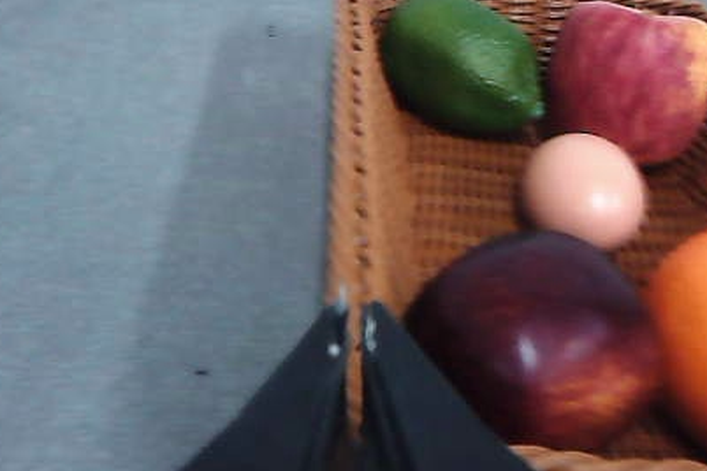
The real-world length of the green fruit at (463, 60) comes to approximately 8.3cm.
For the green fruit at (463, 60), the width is 5.9cm.
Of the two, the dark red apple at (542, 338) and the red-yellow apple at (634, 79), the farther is the red-yellow apple.
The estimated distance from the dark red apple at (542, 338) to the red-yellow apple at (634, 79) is 16.8cm.
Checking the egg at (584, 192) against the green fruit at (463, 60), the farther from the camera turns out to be the green fruit.
